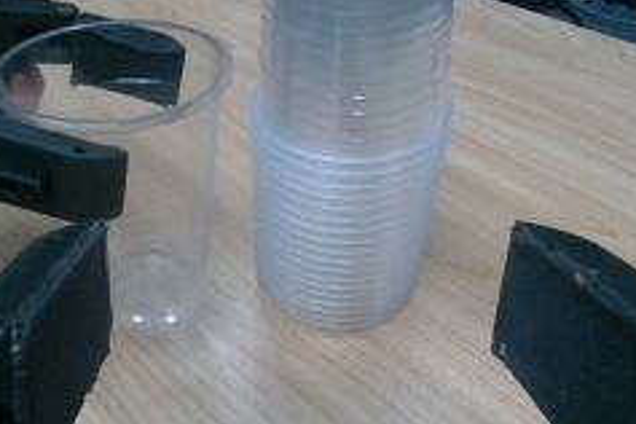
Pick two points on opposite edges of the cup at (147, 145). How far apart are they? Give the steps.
Actual size ≈ 9.0 cm
Opposite edges: (82, 25), (207, 254)
Apparent size = sqrt((207 - 82)^2 + (254 - 25)^2) = 261 px
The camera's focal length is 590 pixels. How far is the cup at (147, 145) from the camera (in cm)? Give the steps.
Depth = focal length * actual size / apparent size = 590 * 9.0 / 261 = 20.3 cm
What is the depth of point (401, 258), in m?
0.219
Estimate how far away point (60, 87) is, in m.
0.201
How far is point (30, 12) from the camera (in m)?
0.197
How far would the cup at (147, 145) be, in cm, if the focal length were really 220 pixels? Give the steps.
Depth = focal length * actual size / apparent size = 220 * 9.0 / 261 = 7.6 cm
